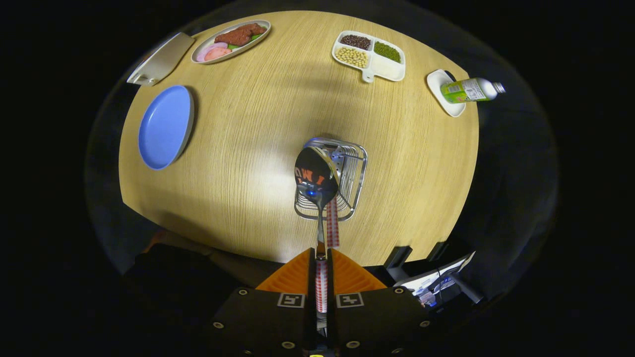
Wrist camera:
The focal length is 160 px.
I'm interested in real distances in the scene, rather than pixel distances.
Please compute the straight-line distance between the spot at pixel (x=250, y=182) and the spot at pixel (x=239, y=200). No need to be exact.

approx 2 inches

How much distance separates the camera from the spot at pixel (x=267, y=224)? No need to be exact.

About 11 inches.

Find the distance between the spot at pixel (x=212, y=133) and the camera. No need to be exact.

The camera is 9 inches from the spot at pixel (x=212, y=133).

